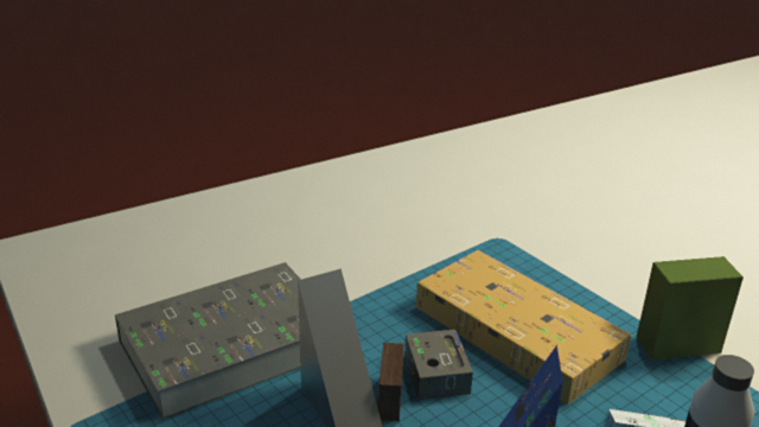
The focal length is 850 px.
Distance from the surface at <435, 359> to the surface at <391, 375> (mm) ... 65 millimeters
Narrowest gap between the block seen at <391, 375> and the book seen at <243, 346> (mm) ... 57 millimeters
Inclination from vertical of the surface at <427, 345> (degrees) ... 90°
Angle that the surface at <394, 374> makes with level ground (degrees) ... 1°
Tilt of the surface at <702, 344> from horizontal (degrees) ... 90°
